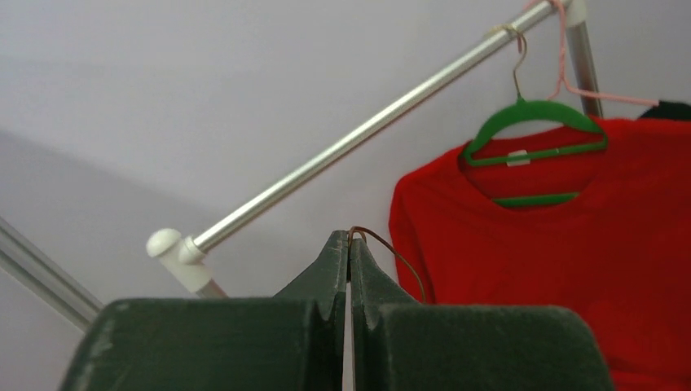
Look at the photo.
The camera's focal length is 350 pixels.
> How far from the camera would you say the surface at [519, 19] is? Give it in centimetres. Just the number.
35.2
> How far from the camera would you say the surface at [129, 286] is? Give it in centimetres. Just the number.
53.8
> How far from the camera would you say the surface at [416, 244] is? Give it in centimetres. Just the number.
56.5
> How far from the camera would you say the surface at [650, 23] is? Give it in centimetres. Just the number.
52.9
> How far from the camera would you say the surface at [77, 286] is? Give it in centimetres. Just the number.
51.5
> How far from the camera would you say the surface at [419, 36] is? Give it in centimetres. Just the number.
48.5
